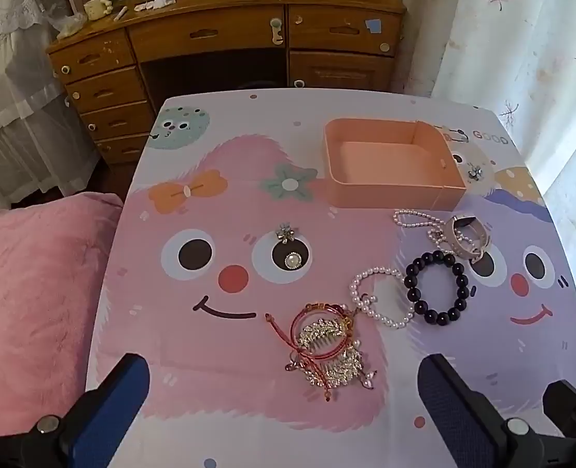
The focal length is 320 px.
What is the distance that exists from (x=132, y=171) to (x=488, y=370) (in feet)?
4.701

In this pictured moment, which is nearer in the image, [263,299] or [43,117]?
[263,299]

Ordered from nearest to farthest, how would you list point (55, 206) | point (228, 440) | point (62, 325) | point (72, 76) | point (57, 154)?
point (228, 440)
point (62, 325)
point (55, 206)
point (72, 76)
point (57, 154)

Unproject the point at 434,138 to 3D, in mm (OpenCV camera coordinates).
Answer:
(216, -147, 427)

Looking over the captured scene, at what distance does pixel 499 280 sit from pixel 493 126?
35.2 centimetres

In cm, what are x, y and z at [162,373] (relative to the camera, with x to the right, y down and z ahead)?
(-13.2, 14.3, 29.3)

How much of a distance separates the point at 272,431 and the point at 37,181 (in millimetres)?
1553

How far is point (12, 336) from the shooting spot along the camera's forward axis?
17.01 inches

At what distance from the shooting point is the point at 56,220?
22.08 inches

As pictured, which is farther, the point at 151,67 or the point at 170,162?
the point at 151,67

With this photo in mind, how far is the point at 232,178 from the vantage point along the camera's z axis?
1.411ft

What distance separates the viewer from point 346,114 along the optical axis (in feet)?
1.656

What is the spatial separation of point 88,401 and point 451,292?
1.201 ft

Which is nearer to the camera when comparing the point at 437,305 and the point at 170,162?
the point at 437,305

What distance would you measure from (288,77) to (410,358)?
0.940m

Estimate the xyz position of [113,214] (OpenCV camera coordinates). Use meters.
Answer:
(-0.390, -0.053, 0.641)

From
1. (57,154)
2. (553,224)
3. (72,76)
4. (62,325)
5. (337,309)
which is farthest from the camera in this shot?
(57,154)

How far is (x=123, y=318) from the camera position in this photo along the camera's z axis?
0.325 m

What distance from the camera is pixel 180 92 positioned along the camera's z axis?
3.820 feet

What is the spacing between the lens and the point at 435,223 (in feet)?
1.270

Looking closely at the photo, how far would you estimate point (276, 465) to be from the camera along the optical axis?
24.4cm

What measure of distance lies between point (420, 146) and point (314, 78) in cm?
63.4

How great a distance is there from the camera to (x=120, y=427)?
0.076 metres
